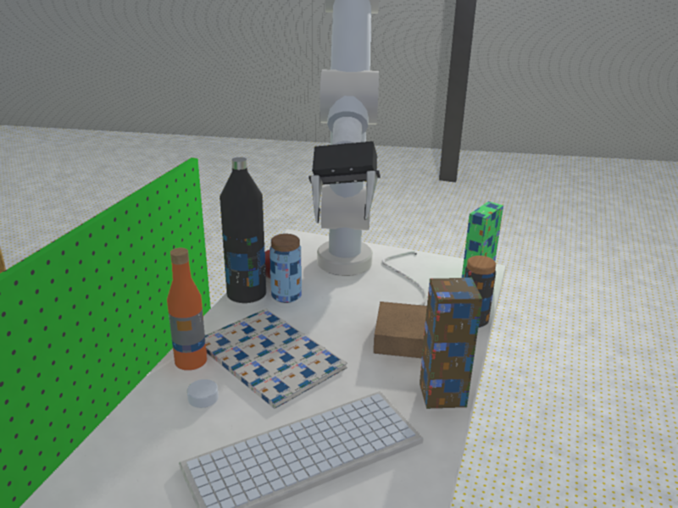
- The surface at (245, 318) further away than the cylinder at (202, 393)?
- yes
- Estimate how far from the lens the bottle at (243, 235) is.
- 1.33 m
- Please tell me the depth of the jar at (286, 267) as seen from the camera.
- 1.36 m
